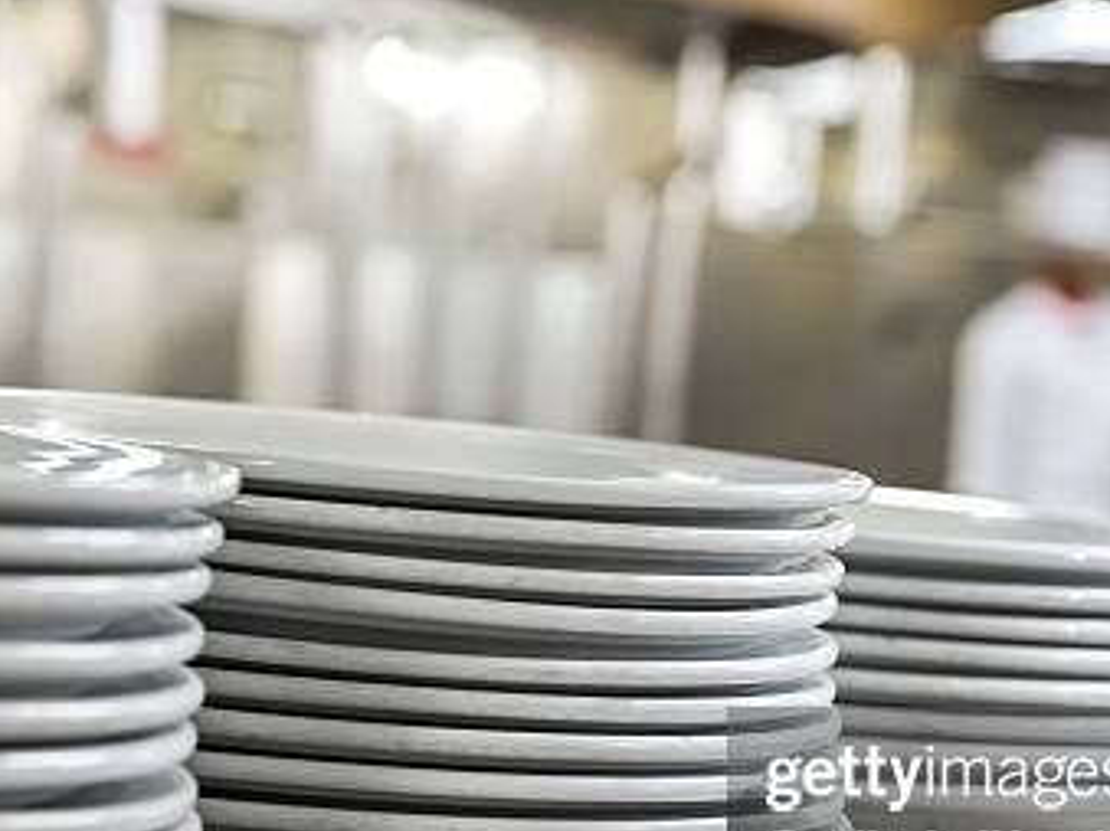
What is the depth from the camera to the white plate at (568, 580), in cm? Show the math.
Edge pixels: (218, 564), (840, 583)
Real size across the line of sight ~ 19.0 cm
Size in the image = sqrt((840 - 218)**2 + (583 - 564)**2) = 622 px
Focal length ~ 2370 px
Distance = focal length * real size / size in the image = 2370 * 19.0 / 622 = 72.4 cm
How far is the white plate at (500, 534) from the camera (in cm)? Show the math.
Edge pixels: (222, 522), (842, 546)
Real size across the line of sight ~ 19.0 cm
Size in the image = sqrt((842 - 222)**2 + (546 - 522)**2) = 620 px
Distance = focal length * real size / size in the image = 2370 * 19.0 / 620 = 72.6 cm
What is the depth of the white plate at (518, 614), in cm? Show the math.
Edge pixels: (203, 598), (822, 626)
Real size across the line of sight ~ 18.9 cm
Size in the image = sqrt((822 - 203)**2 + (626 - 598)**2) = 620 px
Distance = focal length * real size / size in the image = 2370 * 18.9 / 620 = 72.2 cm
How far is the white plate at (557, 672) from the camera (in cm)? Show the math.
Edge pixels: (206, 660), (833, 664)
Real size across the line of sight ~ 19.3 cm
Size in the image = sqrt((833 - 206)**2 + (664 - 660)**2) = 627 px
Distance = focal length * real size / size in the image = 2370 * 19.3 / 627 = 73.0 cm
